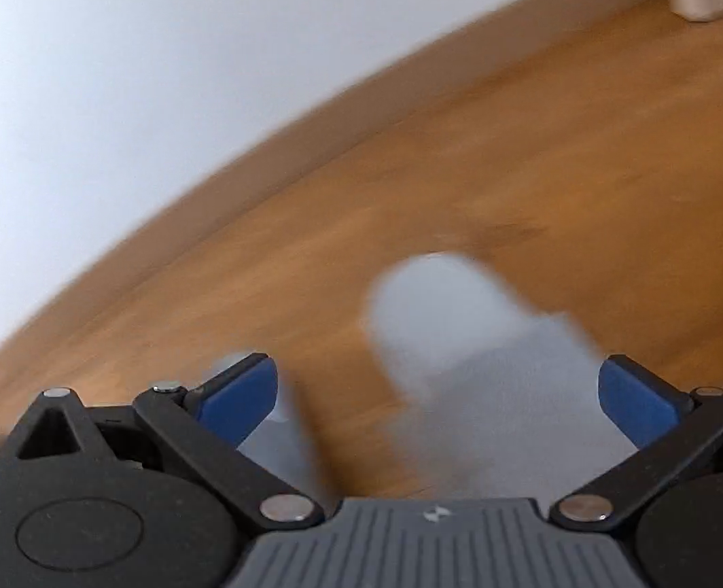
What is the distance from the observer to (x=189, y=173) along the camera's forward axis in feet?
1.96

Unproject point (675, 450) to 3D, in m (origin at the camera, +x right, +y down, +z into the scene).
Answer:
(0.048, 0.026, 0.065)

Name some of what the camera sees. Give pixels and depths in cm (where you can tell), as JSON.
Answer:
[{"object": "light grey slipper", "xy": [450, 328]}, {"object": "floor", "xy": [497, 152], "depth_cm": 40.6}]

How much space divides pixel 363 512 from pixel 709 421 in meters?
0.06

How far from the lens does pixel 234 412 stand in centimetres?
10.9

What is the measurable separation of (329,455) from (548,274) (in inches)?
7.07

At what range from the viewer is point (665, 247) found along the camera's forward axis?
0.873 feet

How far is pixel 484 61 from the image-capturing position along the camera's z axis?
499 millimetres

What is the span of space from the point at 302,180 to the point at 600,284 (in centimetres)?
37.4

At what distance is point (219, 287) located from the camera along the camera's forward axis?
50.8 centimetres

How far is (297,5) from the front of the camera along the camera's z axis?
0.48m

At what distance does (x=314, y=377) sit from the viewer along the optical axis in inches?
13.89

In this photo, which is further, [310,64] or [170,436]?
[310,64]

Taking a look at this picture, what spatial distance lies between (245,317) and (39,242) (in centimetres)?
43.4

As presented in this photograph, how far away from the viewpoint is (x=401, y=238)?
0.40m

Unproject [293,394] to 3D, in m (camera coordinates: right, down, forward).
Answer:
(-0.049, 0.071, 0.353)

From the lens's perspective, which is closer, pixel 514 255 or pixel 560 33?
pixel 514 255

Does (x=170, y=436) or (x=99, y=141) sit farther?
(x=99, y=141)
